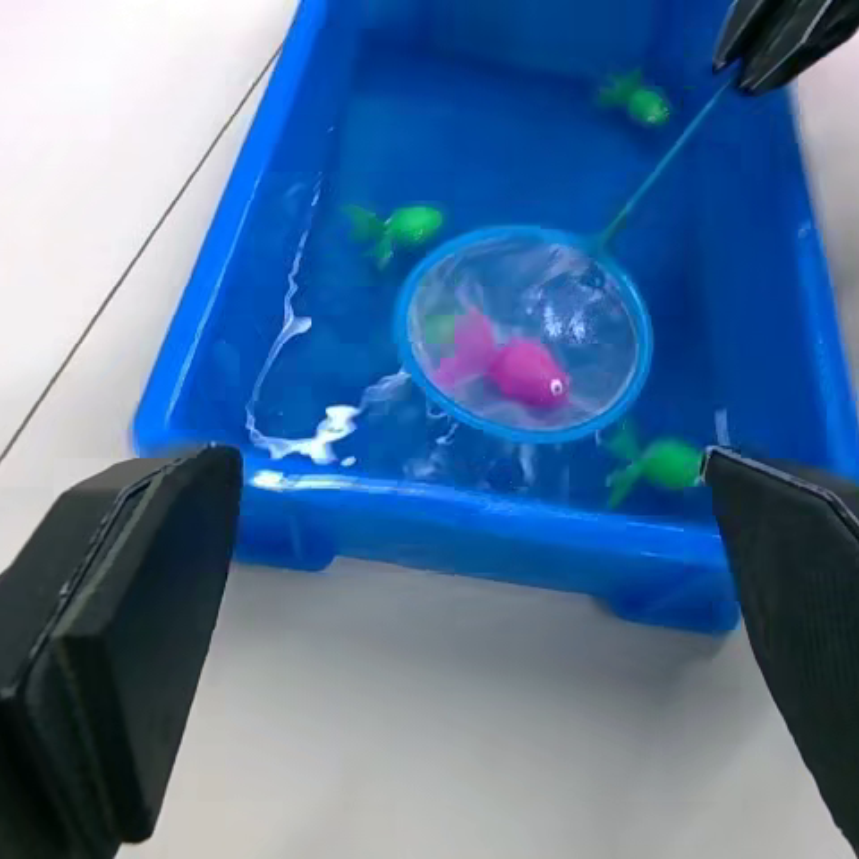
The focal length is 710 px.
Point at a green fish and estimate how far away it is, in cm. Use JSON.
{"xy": [412, 224], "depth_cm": 28.0}
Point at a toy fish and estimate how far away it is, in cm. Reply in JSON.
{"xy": [646, 106], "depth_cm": 33.1}
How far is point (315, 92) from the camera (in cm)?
27.2
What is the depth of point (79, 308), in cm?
30.0
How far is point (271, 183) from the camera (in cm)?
24.0
